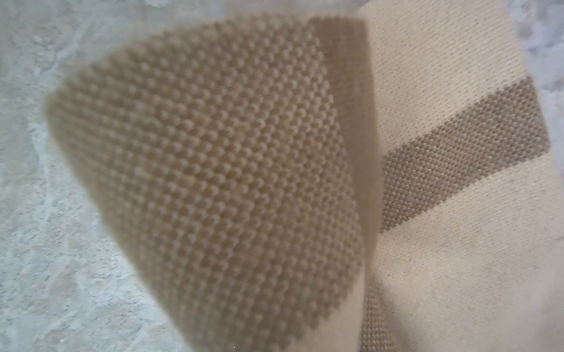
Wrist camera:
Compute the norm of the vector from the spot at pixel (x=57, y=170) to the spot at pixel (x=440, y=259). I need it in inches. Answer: 7.7 in
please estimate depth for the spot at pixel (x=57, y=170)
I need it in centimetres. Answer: 13.8 cm
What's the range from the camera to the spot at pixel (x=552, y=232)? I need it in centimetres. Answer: 11.3 cm
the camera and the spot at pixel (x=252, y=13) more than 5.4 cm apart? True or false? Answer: True
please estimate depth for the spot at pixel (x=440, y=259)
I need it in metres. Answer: 0.119 m
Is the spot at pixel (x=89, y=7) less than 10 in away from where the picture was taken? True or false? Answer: True
